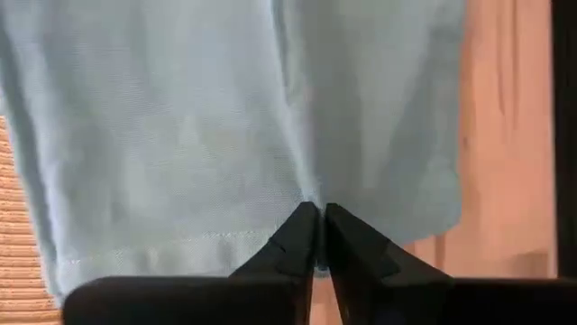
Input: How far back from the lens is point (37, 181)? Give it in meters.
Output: 0.122
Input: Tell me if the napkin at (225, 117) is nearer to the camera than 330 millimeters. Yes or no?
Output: yes
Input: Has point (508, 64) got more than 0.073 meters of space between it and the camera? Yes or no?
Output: yes
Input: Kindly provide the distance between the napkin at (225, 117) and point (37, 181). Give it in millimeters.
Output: 83
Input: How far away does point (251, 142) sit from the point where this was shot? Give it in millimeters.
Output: 135
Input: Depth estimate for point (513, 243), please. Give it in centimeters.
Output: 17.4
